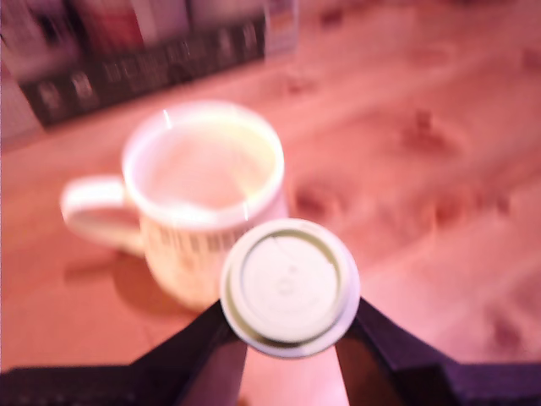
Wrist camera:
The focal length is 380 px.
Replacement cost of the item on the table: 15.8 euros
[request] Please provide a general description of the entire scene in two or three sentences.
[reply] A gripper holds a pale, round object with a flat circular end above a wooden surface. Behind it stands a white mug, and a dark strip with light lettering is visible at the upper left. The background is blurred, and the whole scene is bathed in pinkish light.
[request] Could you check which is nearer to the camera, the point at (336, 172) or the point at (290, 287)?
[reply] point at (290, 287)
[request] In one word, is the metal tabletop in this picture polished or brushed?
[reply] Wooden
[request] Depth reading at the point at (331, 55) (centimeters)? Just the number.
[reply] 42.7
[request] How far into the scene is the point at (248, 363), counting from the camera (centimeters)? Just the number.
[reply] 22.5
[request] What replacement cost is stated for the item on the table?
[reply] 15.8 euros
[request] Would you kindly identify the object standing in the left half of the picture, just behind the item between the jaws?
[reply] It is a white mug.
